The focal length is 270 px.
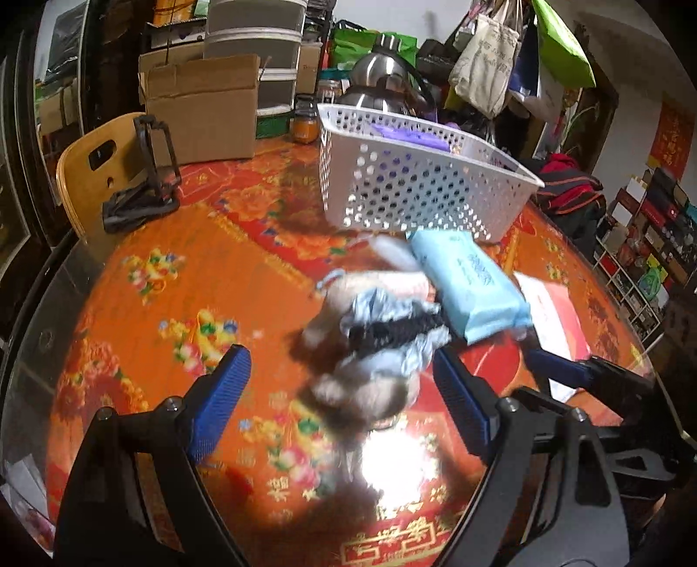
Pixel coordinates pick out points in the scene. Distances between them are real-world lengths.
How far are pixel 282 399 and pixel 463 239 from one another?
241 mm

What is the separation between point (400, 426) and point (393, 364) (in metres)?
0.069

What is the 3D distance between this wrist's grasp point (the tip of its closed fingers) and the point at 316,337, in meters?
0.047

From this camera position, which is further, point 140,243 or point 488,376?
point 140,243

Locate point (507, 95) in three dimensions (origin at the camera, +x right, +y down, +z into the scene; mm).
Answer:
(593, -645, 652)

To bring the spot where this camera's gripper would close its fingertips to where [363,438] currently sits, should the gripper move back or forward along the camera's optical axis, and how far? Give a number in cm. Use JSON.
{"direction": "forward", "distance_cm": 2.8}

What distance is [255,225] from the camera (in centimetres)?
30.5

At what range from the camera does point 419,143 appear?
0.328 m

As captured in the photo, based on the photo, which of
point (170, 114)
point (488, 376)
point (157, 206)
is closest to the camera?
point (488, 376)

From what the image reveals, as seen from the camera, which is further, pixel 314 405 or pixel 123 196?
pixel 123 196

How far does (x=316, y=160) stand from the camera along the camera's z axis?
0.479 metres

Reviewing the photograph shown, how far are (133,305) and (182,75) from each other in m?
0.373

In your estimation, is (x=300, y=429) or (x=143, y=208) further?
(x=143, y=208)

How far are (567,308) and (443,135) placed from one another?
350 millimetres

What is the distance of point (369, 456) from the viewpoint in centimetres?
15.0

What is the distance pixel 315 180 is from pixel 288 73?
33.0 centimetres

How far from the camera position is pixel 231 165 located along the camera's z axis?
0.421 metres

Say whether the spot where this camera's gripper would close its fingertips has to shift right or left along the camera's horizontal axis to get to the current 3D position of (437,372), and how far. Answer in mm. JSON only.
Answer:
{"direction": "right", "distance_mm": 42}

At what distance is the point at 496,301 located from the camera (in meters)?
0.204

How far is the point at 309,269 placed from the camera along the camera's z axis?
26.6 centimetres

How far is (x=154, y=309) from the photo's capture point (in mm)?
199

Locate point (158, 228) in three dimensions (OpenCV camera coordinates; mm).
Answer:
(-229, -60, 275)

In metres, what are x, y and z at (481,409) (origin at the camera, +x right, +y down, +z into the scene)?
(0.044, 0.042, 0.069)

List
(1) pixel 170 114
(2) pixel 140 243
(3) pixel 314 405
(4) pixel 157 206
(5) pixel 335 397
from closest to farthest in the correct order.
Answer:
(5) pixel 335 397 → (3) pixel 314 405 → (2) pixel 140 243 → (4) pixel 157 206 → (1) pixel 170 114

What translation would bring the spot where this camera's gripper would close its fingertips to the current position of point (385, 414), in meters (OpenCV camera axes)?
(0.024, 0.040, 0.000)

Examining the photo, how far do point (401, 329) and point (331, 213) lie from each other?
0.179 meters

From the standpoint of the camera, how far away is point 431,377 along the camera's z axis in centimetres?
19.9
